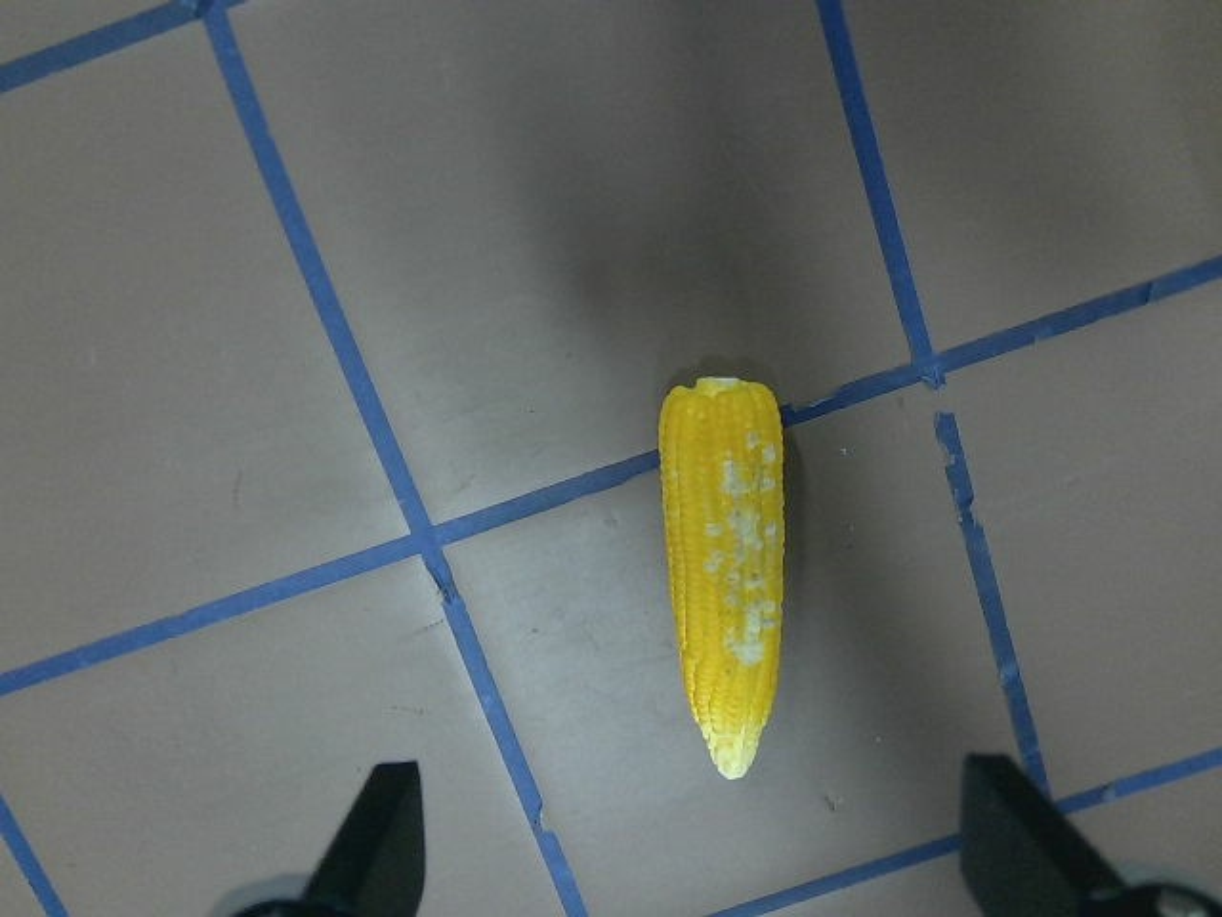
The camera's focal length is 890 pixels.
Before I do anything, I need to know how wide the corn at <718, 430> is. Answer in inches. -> Somewhere near 1.8in.
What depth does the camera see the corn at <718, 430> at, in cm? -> Estimated at 35.1cm.
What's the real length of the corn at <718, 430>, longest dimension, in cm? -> I'd put the corn at <718, 430> at 18.2cm.
